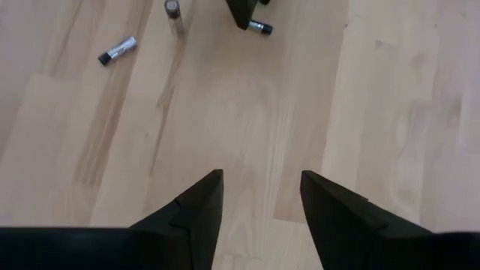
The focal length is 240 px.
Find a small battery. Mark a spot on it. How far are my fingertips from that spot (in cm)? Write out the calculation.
Where the fingertips would meet: pixel (265, 178), depth ≈ 10.9 cm
Small battery: pixel (127, 44), depth ≈ 25.9 cm
Forward = object depth - fingertip depth = 25.9 - 10.9 = 15.0 cm
Right of the fingertips ≈ -13.3 cm
Down from the fingertips ≈ -11.8 cm
Distance = √(forward² + right² + down²) = √(15.0² + (-13.3)² + (-11.8)²) = 23.3 cm
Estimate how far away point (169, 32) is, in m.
0.274
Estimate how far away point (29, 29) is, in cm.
25.0
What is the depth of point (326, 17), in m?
0.309
